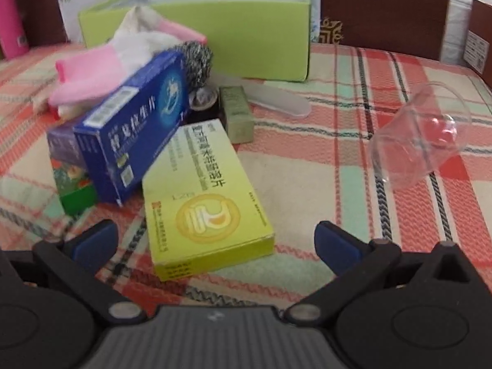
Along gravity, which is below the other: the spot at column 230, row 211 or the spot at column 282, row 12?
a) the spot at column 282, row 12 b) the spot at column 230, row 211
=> b)
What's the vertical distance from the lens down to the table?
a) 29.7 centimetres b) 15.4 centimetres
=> b)
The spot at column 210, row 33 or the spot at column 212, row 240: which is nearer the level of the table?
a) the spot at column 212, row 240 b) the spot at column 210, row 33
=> a)
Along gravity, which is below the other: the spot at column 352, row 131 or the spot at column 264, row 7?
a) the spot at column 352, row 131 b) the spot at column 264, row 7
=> a)
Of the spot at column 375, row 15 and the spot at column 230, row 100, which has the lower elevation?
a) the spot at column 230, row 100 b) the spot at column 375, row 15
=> a)
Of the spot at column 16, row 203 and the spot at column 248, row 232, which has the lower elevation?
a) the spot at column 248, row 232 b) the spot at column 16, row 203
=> b)
